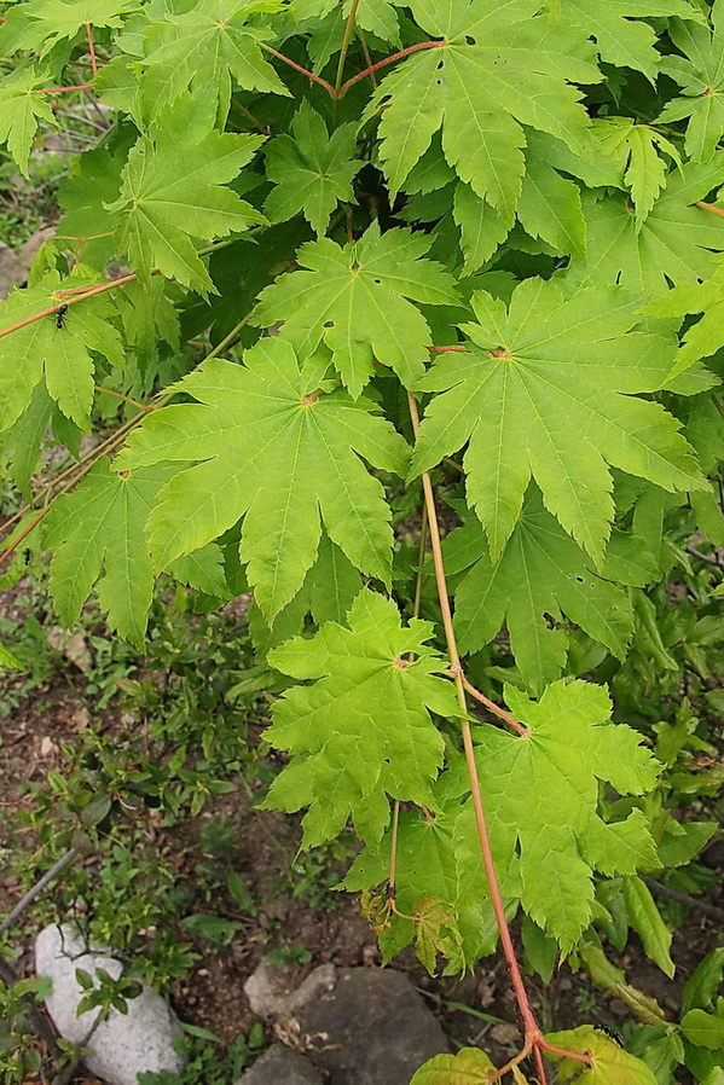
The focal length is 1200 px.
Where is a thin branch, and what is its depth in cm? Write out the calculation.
Location: (475, 784)
Endpoints: (407, 393), (543, 1084)
Size in the image = sqrt((543 - 407)**2 + (1084 - 393)**2) = 704 px
Physical size ~ 24.7 cm
Depth = focal length * physical size / size in the image = 1200 * 24.7 / 704 = 42.1 cm
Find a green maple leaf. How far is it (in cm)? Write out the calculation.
Location: (271, 469)
Endpoints: (148, 418), (389, 517)
Size in the image = sqrt((389 - 148)**2 + (517 - 418)**2) = 261 px
Physical size ~ 10.8 cm
Depth = focal length * physical size / size in the image = 1200 * 10.8 / 261 = 49.7 cm
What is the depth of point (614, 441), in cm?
48.7
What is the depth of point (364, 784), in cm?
45.4
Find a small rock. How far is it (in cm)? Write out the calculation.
Location: (283, 991)
Endpoints: (245, 994), (334, 980)
Size in the image = sqrt((334 - 245)**2 + (994 - 980)**2) = 90 px
Physical size ~ 6.7 cm
Depth = focal length * physical size / size in the image = 1200 * 6.7 / 90 = 89.3 cm
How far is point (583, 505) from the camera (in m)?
0.484
